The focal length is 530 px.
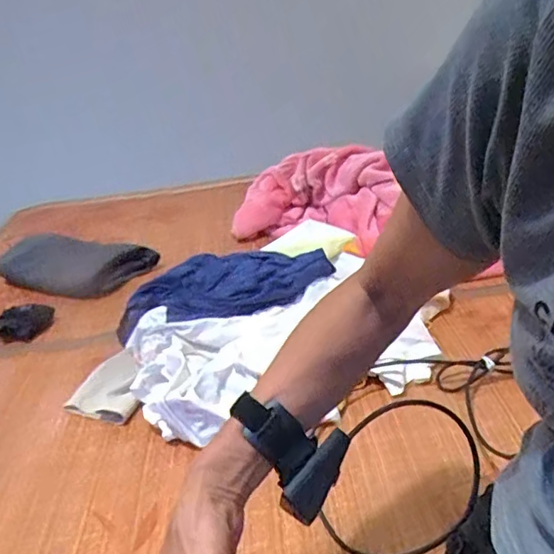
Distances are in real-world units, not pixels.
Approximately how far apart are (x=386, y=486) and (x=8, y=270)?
862mm

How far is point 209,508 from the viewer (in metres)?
0.359

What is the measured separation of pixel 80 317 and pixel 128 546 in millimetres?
519

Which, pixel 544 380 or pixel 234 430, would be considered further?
pixel 234 430

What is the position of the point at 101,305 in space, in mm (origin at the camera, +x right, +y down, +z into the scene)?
(-337, 55, 1022)

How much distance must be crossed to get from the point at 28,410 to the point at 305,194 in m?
0.738

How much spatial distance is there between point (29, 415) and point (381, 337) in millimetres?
551

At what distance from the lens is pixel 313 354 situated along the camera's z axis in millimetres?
414

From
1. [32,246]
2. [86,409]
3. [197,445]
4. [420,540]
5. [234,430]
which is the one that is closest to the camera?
[234,430]

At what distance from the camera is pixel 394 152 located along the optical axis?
0.311m

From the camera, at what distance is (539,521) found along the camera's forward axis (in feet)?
1.078

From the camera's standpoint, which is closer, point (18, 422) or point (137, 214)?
point (18, 422)

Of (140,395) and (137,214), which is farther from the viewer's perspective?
(137,214)

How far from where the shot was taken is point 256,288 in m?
0.802

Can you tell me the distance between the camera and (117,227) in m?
1.388

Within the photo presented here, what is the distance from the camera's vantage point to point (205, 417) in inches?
25.33

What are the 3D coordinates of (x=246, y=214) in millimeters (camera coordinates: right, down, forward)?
(-70, -142, 1202)

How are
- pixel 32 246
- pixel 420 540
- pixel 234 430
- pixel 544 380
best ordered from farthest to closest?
pixel 32 246 → pixel 420 540 → pixel 234 430 → pixel 544 380

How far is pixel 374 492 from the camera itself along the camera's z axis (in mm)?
583

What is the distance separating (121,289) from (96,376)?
319 mm

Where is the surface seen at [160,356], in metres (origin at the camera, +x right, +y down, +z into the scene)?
(-0.164, 0.111, 0.746)

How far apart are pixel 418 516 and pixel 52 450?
453mm

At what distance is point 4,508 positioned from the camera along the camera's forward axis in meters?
0.592
